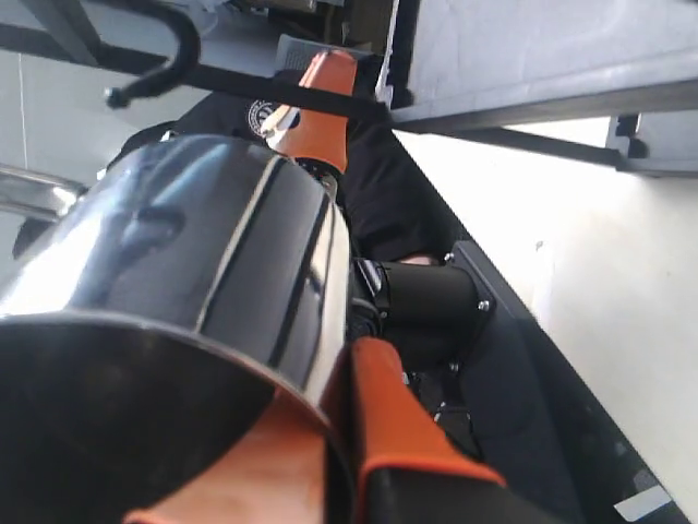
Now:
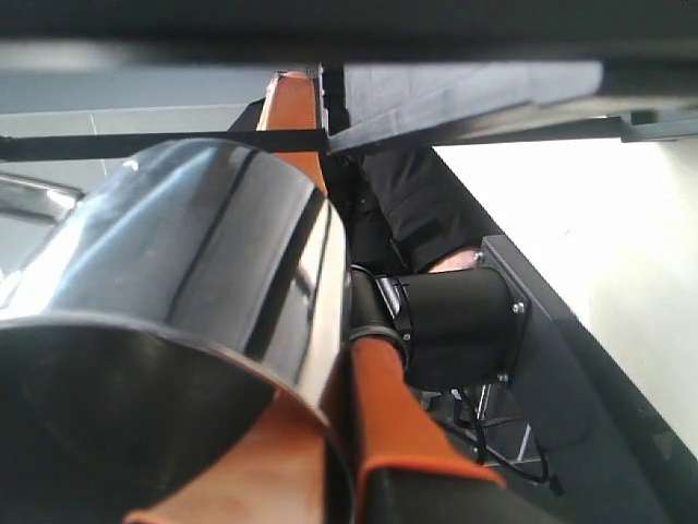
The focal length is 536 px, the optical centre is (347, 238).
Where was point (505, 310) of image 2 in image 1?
[471, 306]
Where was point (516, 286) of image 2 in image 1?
[483, 286]
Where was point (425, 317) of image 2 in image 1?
[402, 301]
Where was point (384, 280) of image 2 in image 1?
[366, 261]
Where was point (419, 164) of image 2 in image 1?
[391, 169]
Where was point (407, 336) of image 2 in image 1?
[384, 314]
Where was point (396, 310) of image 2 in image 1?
[377, 288]
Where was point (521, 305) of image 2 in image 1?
[487, 303]
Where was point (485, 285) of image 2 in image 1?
[456, 282]
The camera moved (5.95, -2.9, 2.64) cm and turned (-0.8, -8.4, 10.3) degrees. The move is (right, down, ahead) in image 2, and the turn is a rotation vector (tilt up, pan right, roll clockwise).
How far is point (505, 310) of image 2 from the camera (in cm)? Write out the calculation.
Match in image 1: (471, 306)
Lens distortion: small
Corrected for the turn = (471, 306) rotated by (0.8, 8.4, -10.3) degrees = (567, 270)
Disparity in x = 567 - 505 = 62 px
Pixels from centre = 567 - 347 = 220 px
Depth = (focal length * move right - pixels from centre * move ahead) / disparity = (536 * 5.95 - 220 * 2.64) / 62 = (3189.2 - 580.8) / 62 = 2608.4 / 62 = 42.1 cm
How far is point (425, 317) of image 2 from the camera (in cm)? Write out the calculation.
Match in image 1: (402, 301)
Lens distortion: small
Corrected for the turn = (402, 301) rotated by (0.8, 8.4, -10.3) degrees = (493, 277)
Disparity in x = 493 - 425 = 68 px
Pixels from centre = 493 - 347 = 146 px
Depth = (focal length * move right - pixels from centre * move ahead) / disparity = (536 * 5.95 - 146 * 2.64) / 68 = (3189.2 - 385.44) / 68 = 2803.76 / 68 = 41.2 cm
